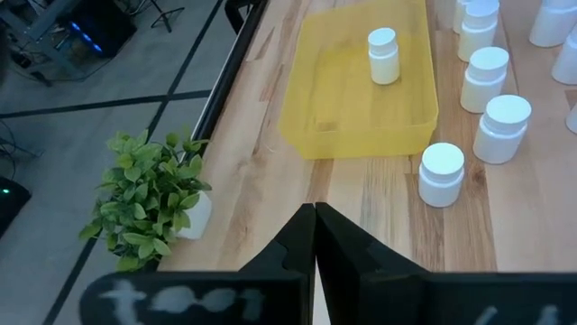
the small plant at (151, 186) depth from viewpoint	32.6 cm
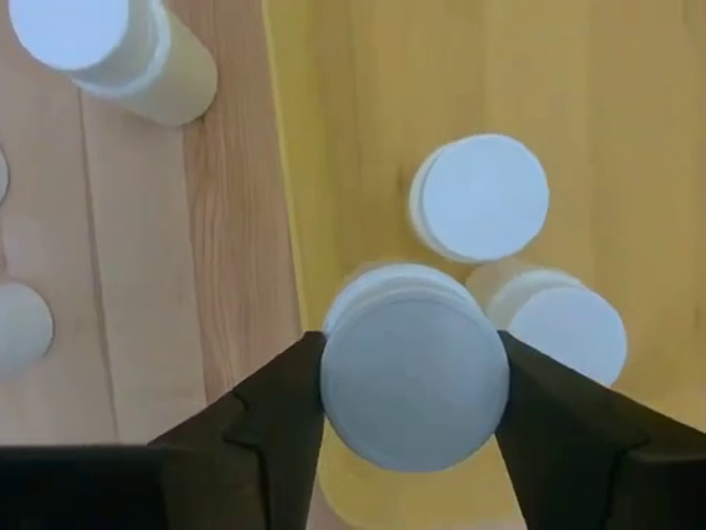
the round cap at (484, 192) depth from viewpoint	13.4 cm
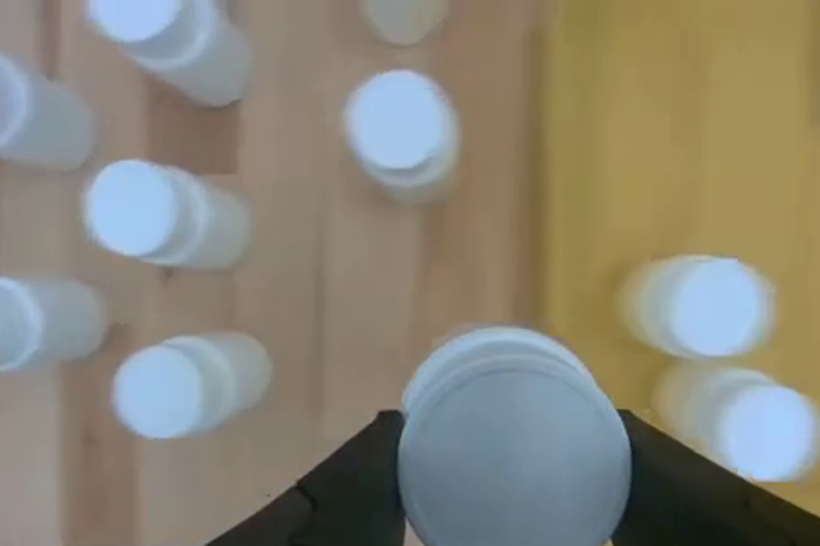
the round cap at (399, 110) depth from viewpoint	21.0 cm
